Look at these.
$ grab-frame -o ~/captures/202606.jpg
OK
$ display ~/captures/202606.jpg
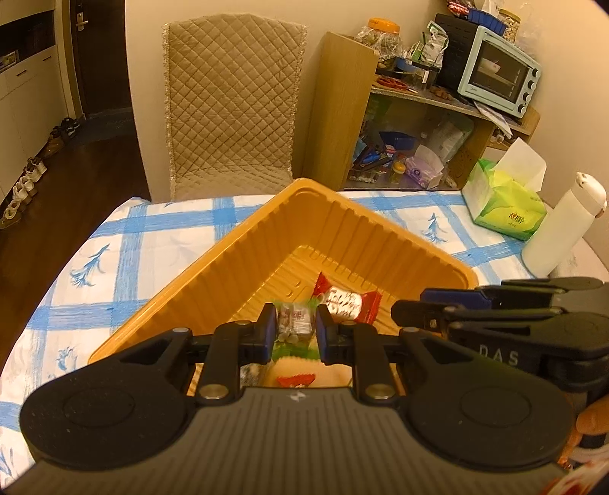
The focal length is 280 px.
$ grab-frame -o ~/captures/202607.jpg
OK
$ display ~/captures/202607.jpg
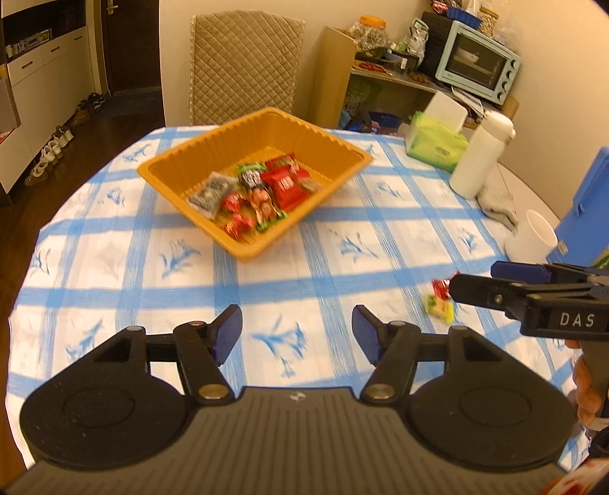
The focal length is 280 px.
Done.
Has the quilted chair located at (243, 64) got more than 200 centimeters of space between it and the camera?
No
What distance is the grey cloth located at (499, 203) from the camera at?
46.4 centimeters
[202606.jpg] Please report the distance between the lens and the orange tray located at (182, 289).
19.2 centimeters
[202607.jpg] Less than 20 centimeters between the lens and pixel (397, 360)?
Yes
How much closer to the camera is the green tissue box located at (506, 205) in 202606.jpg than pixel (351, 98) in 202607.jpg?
87.0 centimeters
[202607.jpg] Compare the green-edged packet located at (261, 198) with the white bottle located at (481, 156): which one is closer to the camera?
The green-edged packet
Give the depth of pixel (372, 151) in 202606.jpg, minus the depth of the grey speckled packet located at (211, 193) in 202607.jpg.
54.8 centimeters
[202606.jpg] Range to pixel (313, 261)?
30.6 centimeters
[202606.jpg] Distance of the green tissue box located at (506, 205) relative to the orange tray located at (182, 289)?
45.1 centimeters
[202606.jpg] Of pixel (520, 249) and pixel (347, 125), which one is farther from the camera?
Pixel (347, 125)
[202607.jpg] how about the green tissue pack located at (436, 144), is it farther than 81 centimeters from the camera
No
